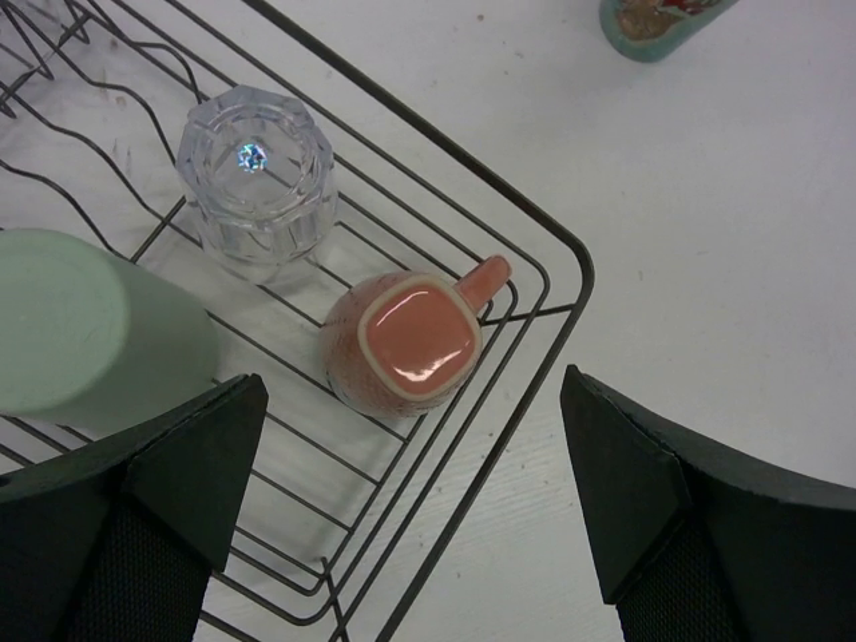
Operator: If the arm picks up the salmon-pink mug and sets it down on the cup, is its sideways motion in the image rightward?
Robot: No.
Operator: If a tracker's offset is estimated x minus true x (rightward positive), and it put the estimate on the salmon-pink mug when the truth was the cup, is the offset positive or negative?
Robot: Positive.
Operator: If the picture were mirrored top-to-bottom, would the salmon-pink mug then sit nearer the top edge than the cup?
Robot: Yes.
